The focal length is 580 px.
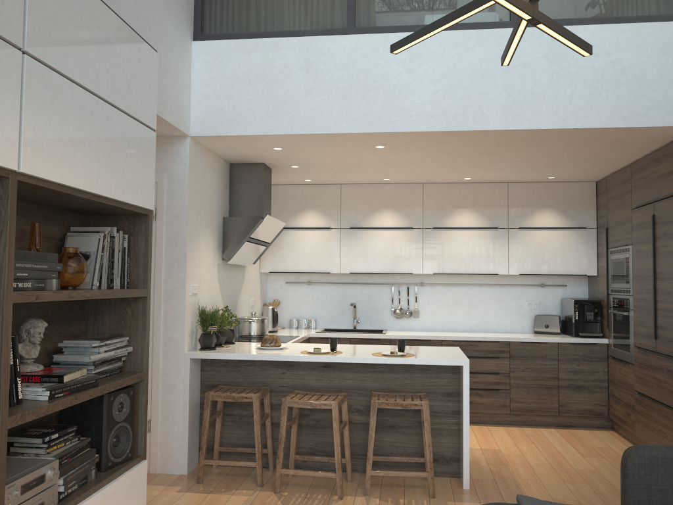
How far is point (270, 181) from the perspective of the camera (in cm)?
536

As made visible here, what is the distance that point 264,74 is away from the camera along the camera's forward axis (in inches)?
164

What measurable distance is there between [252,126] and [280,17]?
831 millimetres

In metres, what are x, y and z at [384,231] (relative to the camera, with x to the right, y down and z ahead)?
(0.50, -0.22, 6.09)

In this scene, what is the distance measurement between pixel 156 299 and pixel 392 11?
8.68 feet

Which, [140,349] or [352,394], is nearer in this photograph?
[140,349]

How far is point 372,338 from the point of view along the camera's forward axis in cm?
577

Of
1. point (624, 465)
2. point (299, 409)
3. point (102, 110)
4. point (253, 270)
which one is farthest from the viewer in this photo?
point (253, 270)

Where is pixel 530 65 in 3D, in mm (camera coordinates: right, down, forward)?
(1310, -1265, 3944)

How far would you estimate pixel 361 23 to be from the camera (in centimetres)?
415

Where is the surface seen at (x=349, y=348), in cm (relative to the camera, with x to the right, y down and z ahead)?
(10, 74, 452)

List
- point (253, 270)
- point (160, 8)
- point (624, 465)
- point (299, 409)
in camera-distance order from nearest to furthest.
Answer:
point (624, 465) < point (160, 8) < point (299, 409) < point (253, 270)

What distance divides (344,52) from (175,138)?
1.36 metres

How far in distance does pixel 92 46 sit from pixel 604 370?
16.8 ft

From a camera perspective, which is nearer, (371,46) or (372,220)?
(371,46)

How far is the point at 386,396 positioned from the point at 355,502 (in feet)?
2.28

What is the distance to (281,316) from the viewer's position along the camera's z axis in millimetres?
6494

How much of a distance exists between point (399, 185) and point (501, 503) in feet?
13.1

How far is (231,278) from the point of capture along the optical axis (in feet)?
17.1

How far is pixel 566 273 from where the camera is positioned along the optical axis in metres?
5.84

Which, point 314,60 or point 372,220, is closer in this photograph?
point 314,60

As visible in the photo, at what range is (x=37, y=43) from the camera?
1.93 m

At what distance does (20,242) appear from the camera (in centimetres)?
236
